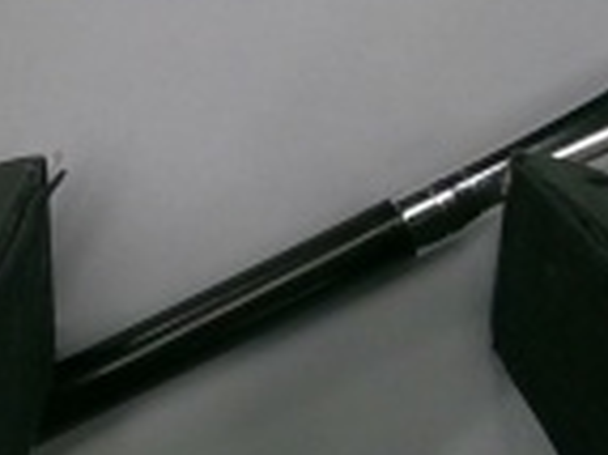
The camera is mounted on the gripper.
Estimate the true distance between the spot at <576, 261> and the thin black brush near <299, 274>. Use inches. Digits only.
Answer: 1.3
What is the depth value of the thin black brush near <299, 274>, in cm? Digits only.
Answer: 10.6
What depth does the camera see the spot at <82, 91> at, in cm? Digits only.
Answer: 11.2
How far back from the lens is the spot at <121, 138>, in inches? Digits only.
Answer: 4.4
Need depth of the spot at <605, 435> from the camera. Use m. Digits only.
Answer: 0.079
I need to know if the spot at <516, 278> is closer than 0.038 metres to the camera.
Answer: No
